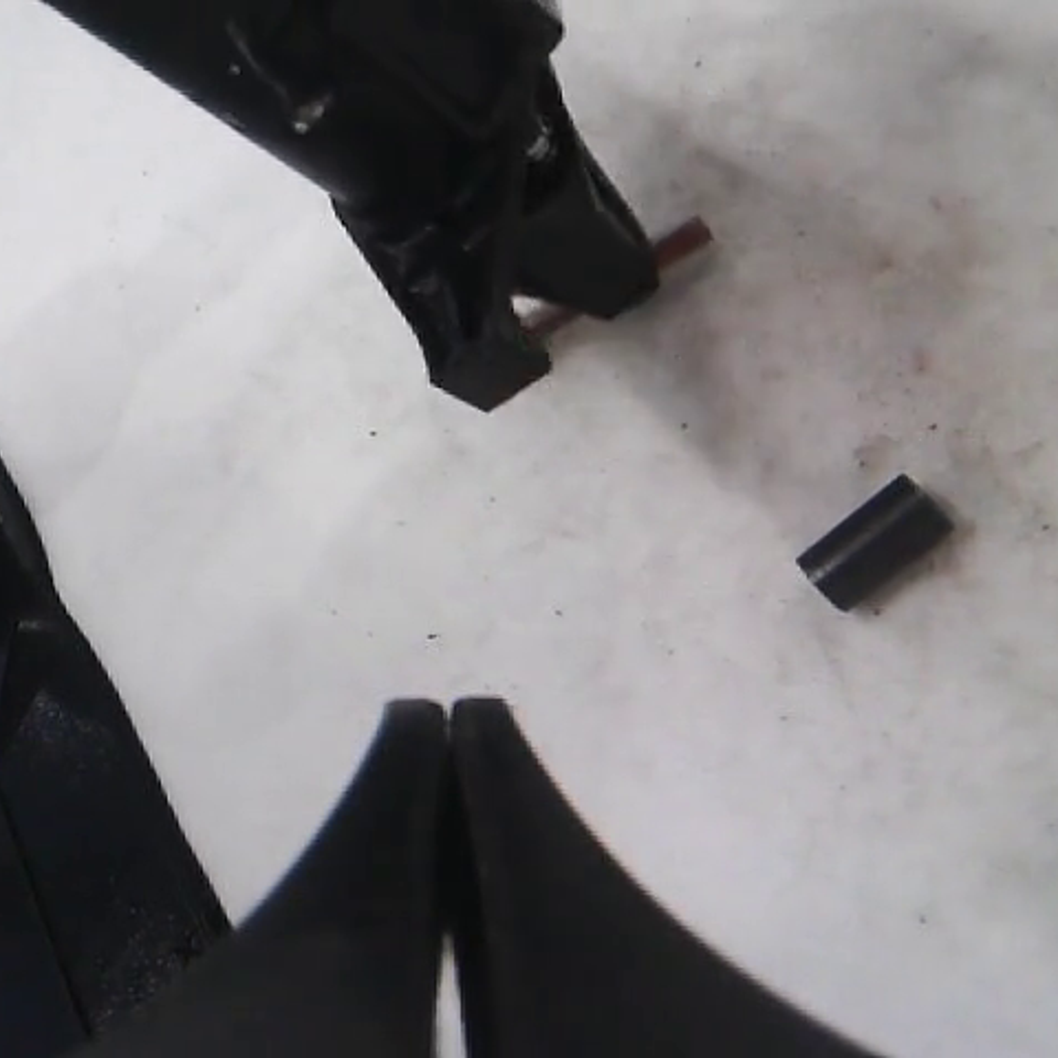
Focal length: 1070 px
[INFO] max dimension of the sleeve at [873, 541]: 3.5 cm
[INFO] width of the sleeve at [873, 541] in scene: 1.7 cm
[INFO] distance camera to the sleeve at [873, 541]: 26.2 cm
